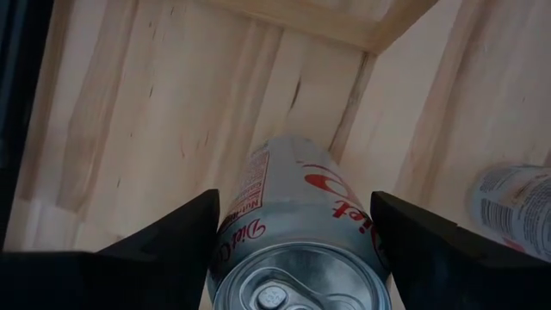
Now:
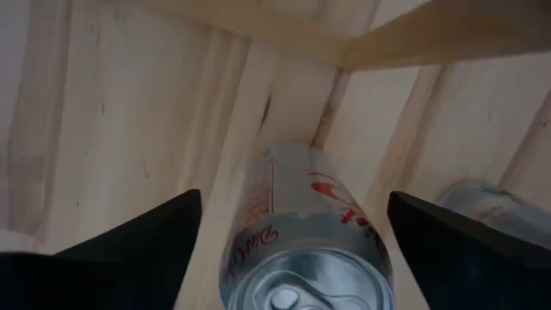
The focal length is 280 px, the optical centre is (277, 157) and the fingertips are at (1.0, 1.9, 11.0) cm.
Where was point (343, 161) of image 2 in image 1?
[368, 149]
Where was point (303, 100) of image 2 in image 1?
[330, 84]
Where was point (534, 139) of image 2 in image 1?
out of view
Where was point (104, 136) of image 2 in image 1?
[150, 118]
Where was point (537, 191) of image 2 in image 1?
out of view
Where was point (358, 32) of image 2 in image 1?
[381, 15]
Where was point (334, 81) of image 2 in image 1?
[360, 67]
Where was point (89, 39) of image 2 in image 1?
[147, 33]
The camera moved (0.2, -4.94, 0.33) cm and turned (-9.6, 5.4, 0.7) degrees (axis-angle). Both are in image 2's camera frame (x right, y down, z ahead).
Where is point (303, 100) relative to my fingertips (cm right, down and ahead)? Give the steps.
Same point in image 1: (330, 84)
Lens distortion: small
Corrected for the turn = (330, 84) rotated by (9.6, -5.4, -0.7) degrees = (304, 32)
Parallax in y = 32 - 100 = -68 px
Pixels from centre = 32 - 157 = -125 px
Depth = (focal length × move down - pixels from centre × move ahead) / parallax = (280 × (-4.94) - (-125) × 0.33) / (-68) = (-1383.2 - (-41.25)) / (-68) = -1341.95 / (-68) = 19.7 cm
Right of the camera = (x - centre x) × depth / focal length = (303 - 277) × 19.7 / 280 = 1.8 cm
Down from the camera = (y - centre y) × depth / focal length = (100 - 157) × 19.7 / 280 = -4.0 cm
Offset = (right, down, depth) - fingertips = (1.8, -4.0, 19.7) - (1.0, 1.9, 11.0) = (0.8, -5.9, 8.7) cm
If I closed now, would that point be between the fingertips? no
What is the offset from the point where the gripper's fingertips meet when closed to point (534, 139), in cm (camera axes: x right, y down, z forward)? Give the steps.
Same point in image 1: out of view, so can't triangulate
Depth by eye ≈ 20.3 cm
Right of the camera ≈ 18.9 cm
Down from the camera ≈ -1.3 cm
Offset = (right, down, depth) - fingertips = (18.9, -1.3, 20.3) - (1.0, 1.9, 11.0) = (17.9, -3.2, 9.3) cm
If I closed now, would that point be between the fingertips? no
